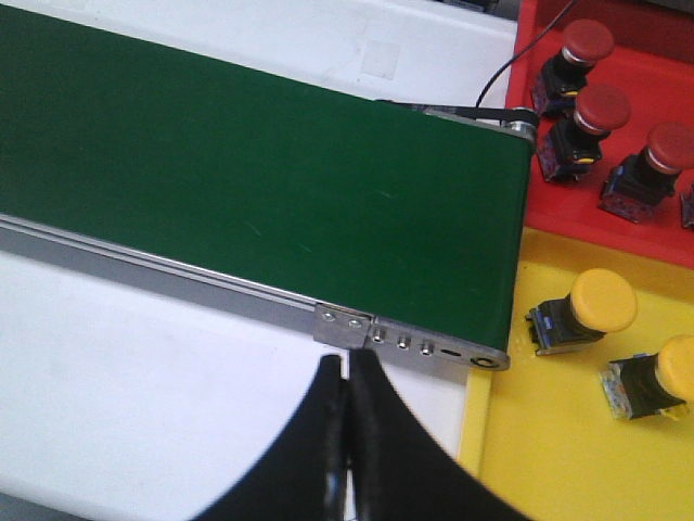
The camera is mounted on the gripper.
**Is the surface at column 607, row 415 set back farther from the camera than the surface at column 395, row 395?**
Yes.

**Is the surface at column 473, row 479 set back farther from the camera than the surface at column 234, row 424?**
No.

**what is distance between the surface at column 261, row 188 and the surface at column 470, row 225
[mm] Use a full sentence.**
The surface at column 261, row 188 and the surface at column 470, row 225 sit about 130 mm from each other.

**The surface at column 261, row 188 — depth (mm)? Use a full sentence.**
The surface at column 261, row 188 has a depth from the camera of 328 mm.

